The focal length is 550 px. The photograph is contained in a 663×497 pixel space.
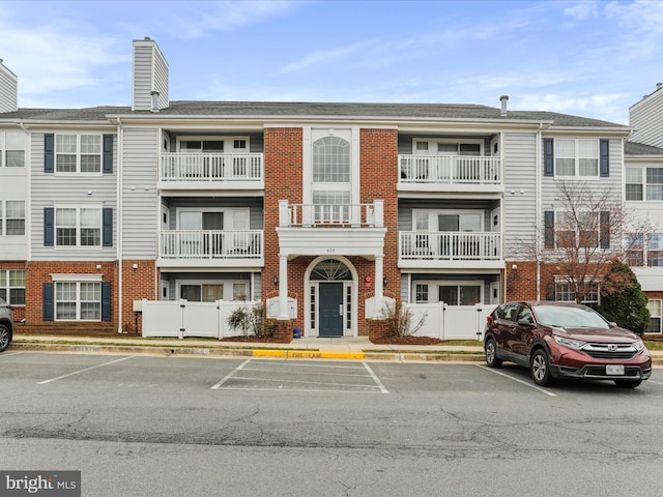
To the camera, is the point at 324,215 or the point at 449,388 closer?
the point at 449,388

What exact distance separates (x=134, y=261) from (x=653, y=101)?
25487mm

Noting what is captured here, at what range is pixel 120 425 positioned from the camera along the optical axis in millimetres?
7316

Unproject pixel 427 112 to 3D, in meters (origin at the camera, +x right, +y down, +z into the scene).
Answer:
(4.01, -5.70, 22.83)

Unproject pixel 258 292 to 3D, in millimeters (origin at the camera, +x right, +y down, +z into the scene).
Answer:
(-2834, 1708, 21188)

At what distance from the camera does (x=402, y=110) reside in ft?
77.9

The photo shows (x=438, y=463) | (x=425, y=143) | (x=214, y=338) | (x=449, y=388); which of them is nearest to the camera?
(x=438, y=463)

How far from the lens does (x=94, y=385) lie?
33.8 feet

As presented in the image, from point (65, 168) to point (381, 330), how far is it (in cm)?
1365

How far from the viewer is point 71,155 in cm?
2122

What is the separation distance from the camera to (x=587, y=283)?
19406 millimetres

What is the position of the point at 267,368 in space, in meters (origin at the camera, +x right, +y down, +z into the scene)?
(-1.53, 2.87, 13.11)

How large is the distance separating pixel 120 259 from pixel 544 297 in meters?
16.4

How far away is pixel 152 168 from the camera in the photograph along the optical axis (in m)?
21.0

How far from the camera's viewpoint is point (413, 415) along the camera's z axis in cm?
818

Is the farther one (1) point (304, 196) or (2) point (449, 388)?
(1) point (304, 196)

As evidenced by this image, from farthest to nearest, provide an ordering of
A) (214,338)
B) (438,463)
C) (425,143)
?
(425,143), (214,338), (438,463)

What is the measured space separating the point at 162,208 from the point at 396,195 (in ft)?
29.8

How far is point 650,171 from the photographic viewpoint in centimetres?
2345

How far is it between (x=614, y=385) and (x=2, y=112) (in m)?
26.4

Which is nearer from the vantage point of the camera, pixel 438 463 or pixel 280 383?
pixel 438 463

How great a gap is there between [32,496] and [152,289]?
16232 mm

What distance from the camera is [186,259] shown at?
67.7 feet
